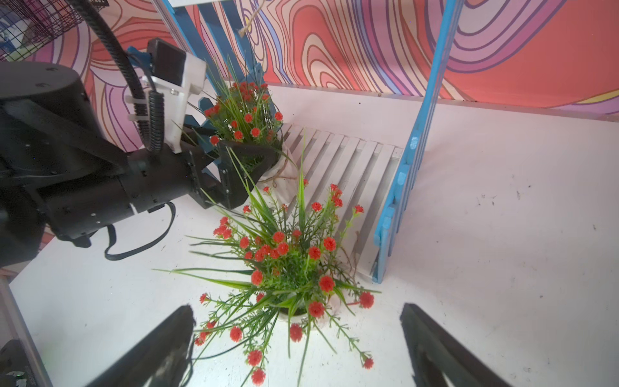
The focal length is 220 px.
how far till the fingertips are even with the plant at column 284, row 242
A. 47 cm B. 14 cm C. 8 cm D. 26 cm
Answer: C
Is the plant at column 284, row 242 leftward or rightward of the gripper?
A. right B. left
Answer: B
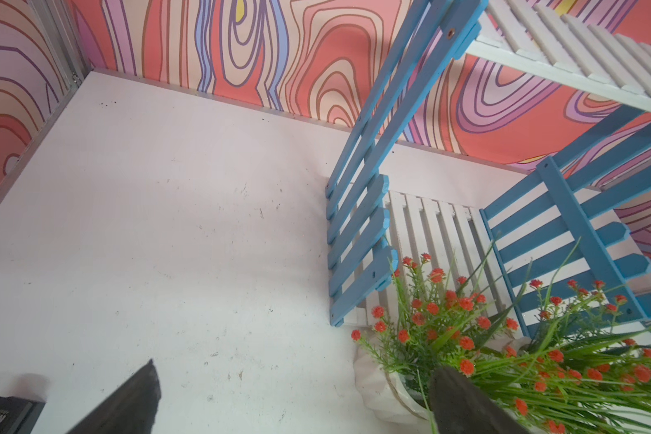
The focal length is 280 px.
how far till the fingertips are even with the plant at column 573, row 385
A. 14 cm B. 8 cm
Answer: B
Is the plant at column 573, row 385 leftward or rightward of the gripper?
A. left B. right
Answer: B
